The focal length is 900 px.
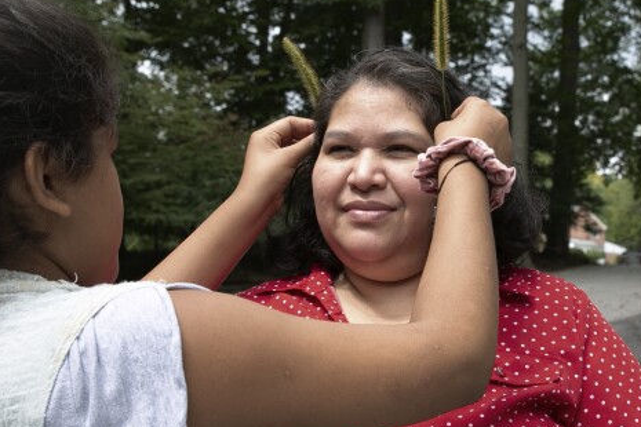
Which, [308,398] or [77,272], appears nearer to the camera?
[308,398]

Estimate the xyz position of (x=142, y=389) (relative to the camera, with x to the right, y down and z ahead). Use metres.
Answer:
(-0.18, 0.17, 0.88)

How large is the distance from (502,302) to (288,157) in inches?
18.6

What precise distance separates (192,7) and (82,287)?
62.6 ft

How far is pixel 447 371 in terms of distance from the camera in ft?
3.19

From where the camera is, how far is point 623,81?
22.5 m

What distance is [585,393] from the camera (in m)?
1.49

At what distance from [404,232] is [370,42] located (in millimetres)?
15811

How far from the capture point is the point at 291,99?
19.7 m

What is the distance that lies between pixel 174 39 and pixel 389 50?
18103 millimetres

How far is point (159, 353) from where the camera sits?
89 cm

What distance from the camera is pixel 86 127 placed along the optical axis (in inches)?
42.0

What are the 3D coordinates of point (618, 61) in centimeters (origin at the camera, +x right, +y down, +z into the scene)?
(759, -387, 2293)

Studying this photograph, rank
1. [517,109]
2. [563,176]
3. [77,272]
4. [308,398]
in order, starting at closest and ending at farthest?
[308,398], [77,272], [517,109], [563,176]

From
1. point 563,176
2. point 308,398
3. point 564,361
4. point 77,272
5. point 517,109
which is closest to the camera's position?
point 308,398

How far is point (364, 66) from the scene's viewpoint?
5.77ft

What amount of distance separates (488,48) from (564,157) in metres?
3.32

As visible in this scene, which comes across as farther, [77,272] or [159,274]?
[159,274]

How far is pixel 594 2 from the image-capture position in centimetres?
2304

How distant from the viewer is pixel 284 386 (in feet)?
3.04

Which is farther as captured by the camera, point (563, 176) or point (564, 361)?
point (563, 176)

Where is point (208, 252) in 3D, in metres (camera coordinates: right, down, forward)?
(-0.19, 0.07, 1.55)

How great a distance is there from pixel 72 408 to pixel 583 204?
22492mm
